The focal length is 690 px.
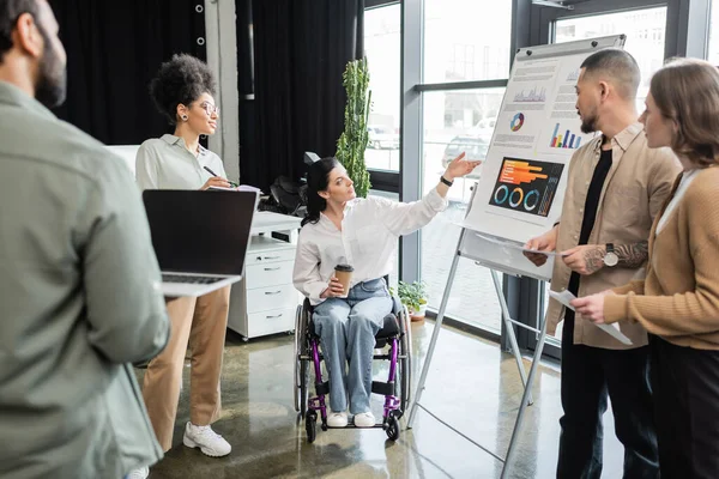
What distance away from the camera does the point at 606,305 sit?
1646 mm

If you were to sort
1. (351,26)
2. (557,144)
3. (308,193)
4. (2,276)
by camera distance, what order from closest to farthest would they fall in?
(2,276) < (557,144) < (308,193) < (351,26)

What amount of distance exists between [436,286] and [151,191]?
11.3 feet

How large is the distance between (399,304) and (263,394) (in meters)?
0.93

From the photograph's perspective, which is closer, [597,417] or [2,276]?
[2,276]

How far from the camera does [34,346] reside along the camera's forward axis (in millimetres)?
993

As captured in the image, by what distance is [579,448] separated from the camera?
2.06 meters

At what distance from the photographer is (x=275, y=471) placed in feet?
8.63

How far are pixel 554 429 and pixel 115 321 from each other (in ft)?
7.75

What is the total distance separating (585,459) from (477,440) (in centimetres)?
83

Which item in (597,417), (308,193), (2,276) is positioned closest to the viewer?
(2,276)

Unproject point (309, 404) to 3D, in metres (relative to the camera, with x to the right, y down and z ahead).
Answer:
(-0.21, 0.68, 2.85)

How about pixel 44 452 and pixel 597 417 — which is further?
pixel 597 417

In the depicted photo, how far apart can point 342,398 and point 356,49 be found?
2.54 meters

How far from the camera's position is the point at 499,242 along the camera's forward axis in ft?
8.73

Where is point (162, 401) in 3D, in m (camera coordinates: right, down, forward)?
(-0.74, 0.61, 2.56)

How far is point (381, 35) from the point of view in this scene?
4.76 m

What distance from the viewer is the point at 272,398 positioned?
334 centimetres

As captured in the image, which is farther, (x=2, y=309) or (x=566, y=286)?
(x=566, y=286)

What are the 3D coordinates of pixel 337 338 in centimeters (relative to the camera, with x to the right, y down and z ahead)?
(-9, 40, 275)

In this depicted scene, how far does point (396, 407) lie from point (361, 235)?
73cm

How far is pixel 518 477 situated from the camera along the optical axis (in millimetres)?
2537

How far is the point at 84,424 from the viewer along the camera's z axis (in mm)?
1046
